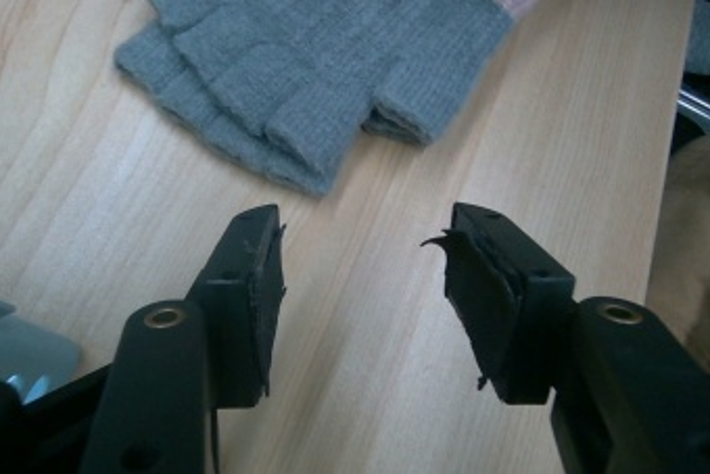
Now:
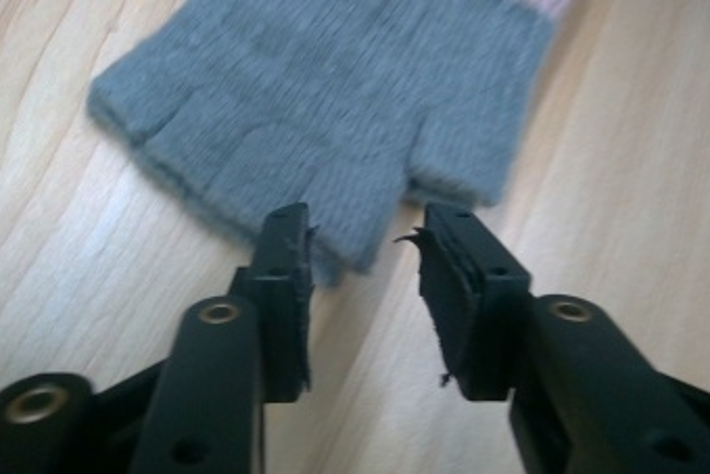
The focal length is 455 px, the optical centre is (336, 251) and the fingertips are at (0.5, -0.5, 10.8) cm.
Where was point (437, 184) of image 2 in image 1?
[392, 115]
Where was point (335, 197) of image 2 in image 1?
[307, 110]
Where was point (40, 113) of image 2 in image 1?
[72, 68]
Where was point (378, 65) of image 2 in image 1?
[366, 16]
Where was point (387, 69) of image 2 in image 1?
[372, 21]
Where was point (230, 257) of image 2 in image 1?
[237, 178]
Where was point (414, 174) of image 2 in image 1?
[375, 103]
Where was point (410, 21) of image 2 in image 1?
out of view
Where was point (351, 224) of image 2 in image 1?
[315, 132]
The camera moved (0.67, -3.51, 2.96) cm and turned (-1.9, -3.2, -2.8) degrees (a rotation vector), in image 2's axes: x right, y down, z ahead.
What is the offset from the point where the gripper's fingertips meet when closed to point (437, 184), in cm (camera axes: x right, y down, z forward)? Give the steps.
In image 1: (392, 115)
Lens distortion: small
Corrected for the turn = (392, 115) rotated by (1.9, 3.2, 2.8) degrees = (426, 101)
Disparity in y = 101 - 184 = -83 px
Pixels from centre = 101 - 251 = -150 px
Depth = (focal length * move down - pixels from centre * move ahead) / disparity = (455 * (-3.51) - (-150) * 2.96) / (-83) = (-1597.05 - (-444)) / (-83) = -1153.05 / (-83) = 13.9 cm
Right of the camera = (x - centre x) * depth / focal length = (437 - 336) * 13.9 / 455 = 3.1 cm
Down from the camera = (y - centre y) * depth / focal length = (184 - 251) * 13.9 / 455 = -2.0 cm
From the fingertips = (right, down, depth) - fingertips = (3.1, -2.0, 13.9) - (0.5, -0.5, 10.8) = (2.6, -1.5, 3.1) cm
Between the fingers? no
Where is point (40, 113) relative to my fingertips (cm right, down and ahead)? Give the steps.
In image 1: (72, 68)
Lens distortion: small
Corrected for the turn = (72, 68) rotated by (1.9, 3.2, 2.8) degrees = (111, 44)
Disparity in x = 111 - 40 = 71 px
Pixels from centre = 111 - 336 = -225 px
Depth = (focal length * move right - pixels from centre * move ahead) / disparity = (455 * 0.67 - (-225) * 2.96) / 71 = (304.85 - (-666)) / 71 = 970.85 / 71 = 13.7 cm
Right of the camera = (x - centre x) * depth / focal length = (40 - 336) * 13.7 / 455 = -8.9 cm
Down from the camera = (y - centre y) * depth / focal length = (113 - 251) * 13.7 / 455 = -4.2 cm
From the fingertips = (right, down, depth) - fingertips = (-8.9, -4.2, 13.7) - (0.5, -0.5, 10.8) = (-9.4, -3.7, 2.9) cm
Between the fingers? no
